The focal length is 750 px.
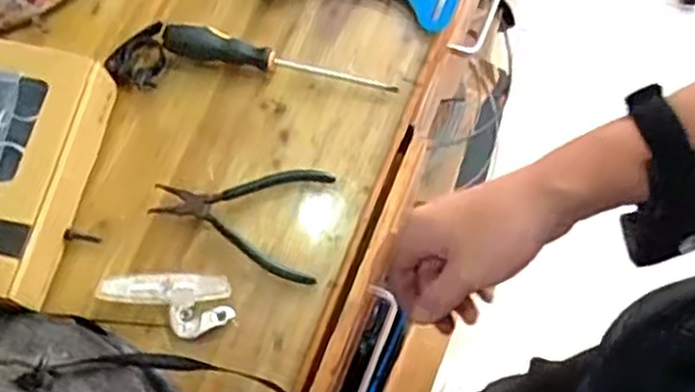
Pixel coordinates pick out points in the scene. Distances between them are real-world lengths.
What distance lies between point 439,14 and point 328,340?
0.333 meters

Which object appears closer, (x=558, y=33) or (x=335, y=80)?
(x=335, y=80)

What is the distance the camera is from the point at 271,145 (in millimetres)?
699

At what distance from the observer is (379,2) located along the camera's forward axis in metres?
0.740

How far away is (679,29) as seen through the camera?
1.735 m

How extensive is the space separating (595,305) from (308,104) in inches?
26.54

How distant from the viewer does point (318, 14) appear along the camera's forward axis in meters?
0.743

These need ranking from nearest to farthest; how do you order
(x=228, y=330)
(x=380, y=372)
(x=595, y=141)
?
(x=595, y=141) → (x=228, y=330) → (x=380, y=372)

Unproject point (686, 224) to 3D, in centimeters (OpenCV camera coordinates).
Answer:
(19.8, 1.7, 43.5)

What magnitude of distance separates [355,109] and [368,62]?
0.184 ft

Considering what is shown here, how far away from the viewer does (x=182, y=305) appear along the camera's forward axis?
634mm

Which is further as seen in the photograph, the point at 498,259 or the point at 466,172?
the point at 466,172

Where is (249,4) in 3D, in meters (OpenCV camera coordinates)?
(-0.096, -0.188, 0.747)

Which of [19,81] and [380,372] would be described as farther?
[380,372]

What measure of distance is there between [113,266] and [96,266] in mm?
15

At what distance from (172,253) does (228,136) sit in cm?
12.0

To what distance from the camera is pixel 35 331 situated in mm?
609

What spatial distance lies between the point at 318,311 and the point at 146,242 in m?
0.168

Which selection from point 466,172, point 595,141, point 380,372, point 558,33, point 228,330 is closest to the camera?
point 595,141

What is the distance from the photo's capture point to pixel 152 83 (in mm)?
719

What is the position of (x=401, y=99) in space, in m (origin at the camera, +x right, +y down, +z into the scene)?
(0.050, -0.090, 0.708)

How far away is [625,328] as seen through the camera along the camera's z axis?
1.572 feet

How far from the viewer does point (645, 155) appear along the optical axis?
407 mm
